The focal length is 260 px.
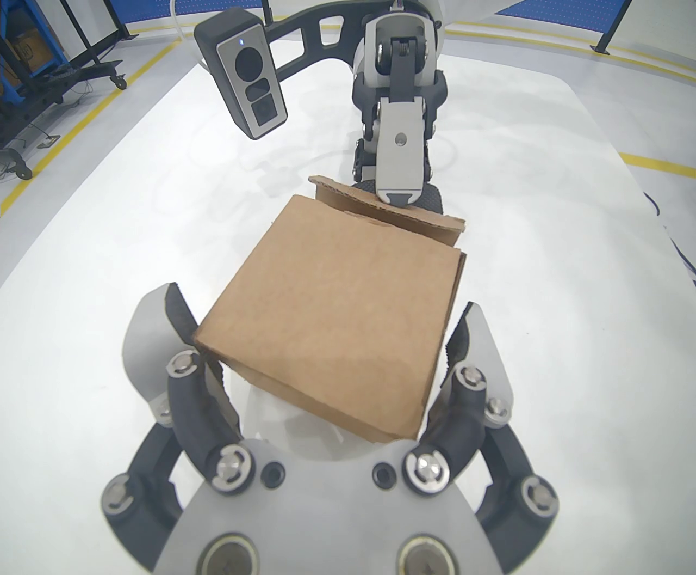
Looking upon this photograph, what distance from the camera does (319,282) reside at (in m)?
0.103

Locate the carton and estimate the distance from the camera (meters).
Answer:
(348,294), 0.102 meters

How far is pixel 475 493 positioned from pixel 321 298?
13.5 centimetres

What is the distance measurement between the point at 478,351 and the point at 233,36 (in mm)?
200

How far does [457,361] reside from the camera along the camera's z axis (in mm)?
94

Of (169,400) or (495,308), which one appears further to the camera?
(495,308)

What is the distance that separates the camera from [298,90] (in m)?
0.339

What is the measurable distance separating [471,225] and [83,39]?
3498 millimetres

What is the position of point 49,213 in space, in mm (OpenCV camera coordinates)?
(-1343, -374, 1132)

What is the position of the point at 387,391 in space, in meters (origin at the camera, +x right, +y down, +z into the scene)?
(0.019, 0.034, 0.089)

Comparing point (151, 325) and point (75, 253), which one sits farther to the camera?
point (75, 253)

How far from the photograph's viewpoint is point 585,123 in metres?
0.323

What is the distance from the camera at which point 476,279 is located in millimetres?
199

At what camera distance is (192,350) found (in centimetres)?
8.8

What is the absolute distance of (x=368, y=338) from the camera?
0.096 meters

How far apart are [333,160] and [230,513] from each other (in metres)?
0.283

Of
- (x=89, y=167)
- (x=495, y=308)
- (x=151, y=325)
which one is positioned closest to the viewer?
(x=151, y=325)

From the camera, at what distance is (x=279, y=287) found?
10.1 centimetres
